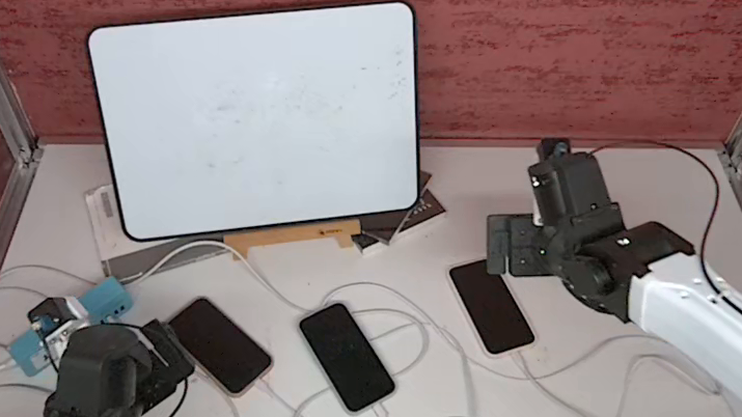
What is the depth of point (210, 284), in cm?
105.1
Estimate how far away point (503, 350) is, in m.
0.985
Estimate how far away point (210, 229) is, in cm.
103.4
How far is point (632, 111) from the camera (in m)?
1.216
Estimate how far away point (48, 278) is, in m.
1.054
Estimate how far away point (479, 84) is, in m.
1.177
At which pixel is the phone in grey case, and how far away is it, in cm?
(356, 372), 97.4 cm
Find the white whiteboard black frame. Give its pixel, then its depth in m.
(237, 119), 0.992 m
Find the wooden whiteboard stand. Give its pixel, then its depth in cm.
(304, 232), 105.4 cm
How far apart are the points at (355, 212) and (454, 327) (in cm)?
20.9
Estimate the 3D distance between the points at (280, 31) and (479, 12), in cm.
31.1
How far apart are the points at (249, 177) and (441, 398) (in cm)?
38.6
